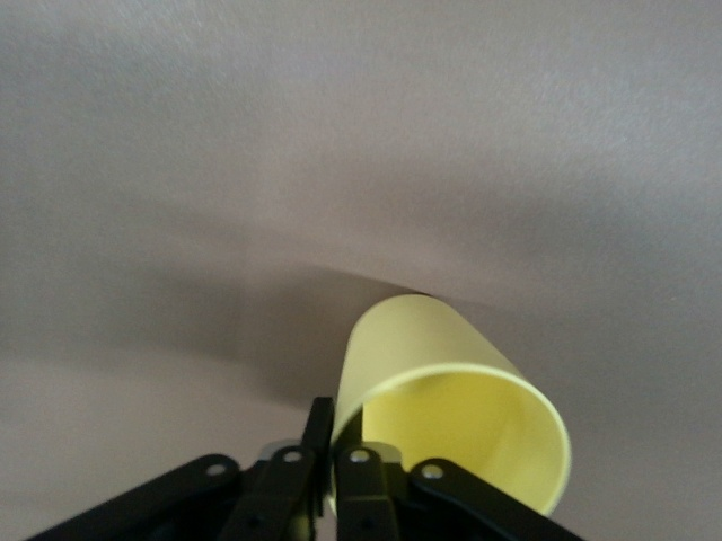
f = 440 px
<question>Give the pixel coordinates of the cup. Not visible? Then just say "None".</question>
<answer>(451, 395)</answer>
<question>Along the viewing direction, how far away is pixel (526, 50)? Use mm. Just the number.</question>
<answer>164</answer>
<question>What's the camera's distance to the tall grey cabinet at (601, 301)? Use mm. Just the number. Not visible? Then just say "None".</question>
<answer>None</answer>
